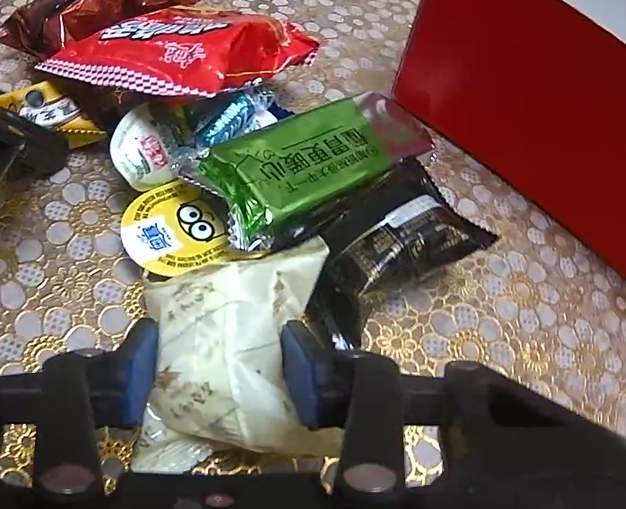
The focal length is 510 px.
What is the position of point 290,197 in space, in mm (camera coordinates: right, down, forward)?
(-8, -22, 195)

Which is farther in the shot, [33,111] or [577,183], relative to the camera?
[577,183]

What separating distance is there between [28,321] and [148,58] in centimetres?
11.6

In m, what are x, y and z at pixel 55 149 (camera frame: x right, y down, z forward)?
(-0.103, -0.042, 0.186)

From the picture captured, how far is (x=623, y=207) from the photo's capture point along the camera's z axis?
22.1 centimetres

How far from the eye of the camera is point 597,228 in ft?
0.79

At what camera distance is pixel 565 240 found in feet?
0.83

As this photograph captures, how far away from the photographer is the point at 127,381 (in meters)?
0.10

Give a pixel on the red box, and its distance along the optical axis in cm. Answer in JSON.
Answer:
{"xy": [571, 127], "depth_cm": 21.7}

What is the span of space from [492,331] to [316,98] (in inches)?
6.10

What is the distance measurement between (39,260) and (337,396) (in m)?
0.15

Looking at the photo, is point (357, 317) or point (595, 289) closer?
point (357, 317)

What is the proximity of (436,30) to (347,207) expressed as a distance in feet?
0.36

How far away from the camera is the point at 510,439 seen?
0.07m

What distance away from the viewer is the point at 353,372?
99 millimetres

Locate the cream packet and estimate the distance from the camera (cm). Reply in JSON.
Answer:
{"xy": [232, 335], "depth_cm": 12.7}

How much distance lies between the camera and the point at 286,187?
0.20m

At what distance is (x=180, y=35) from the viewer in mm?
196

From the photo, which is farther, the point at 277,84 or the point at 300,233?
the point at 277,84
